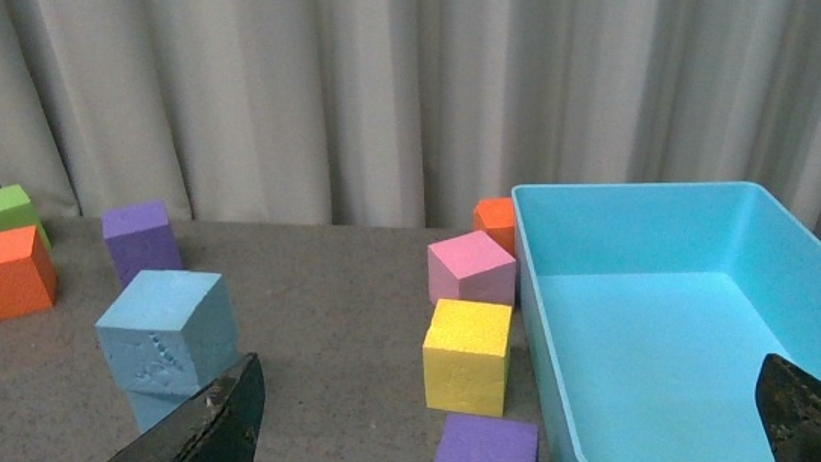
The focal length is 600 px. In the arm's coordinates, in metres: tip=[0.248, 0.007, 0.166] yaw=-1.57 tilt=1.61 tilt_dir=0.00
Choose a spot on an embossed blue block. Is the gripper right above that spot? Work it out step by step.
Embossed blue block: at (168, 332)
Spot straight below the gripper: below the image
Offset right in the image ~ -0.187 m
Offset up in the image ~ 0.221 m
Image right, in the arm's axes = (cos(yaw), sin(yaw)) = (cos(-1.57), sin(-1.57)) = (0.001, -1.000)
Image up, in the arm's axes = (-sin(yaw), cos(yaw)) = (1.000, 0.001)
Move = offset right * image right + offset up * image up = -0.187 * (0.001, -1.000) + 0.221 * (1.000, 0.001) = (0.221, 0.187) m
New position = tip + move = (0.248, 0.007) + (0.221, 0.187) = (0.469, 0.194) m
Length of the move = sqrt(0.221**2 + 0.187**2) = 0.289 m
Lined up (within 0.02 m)? 0.289 >= 0.02, so no
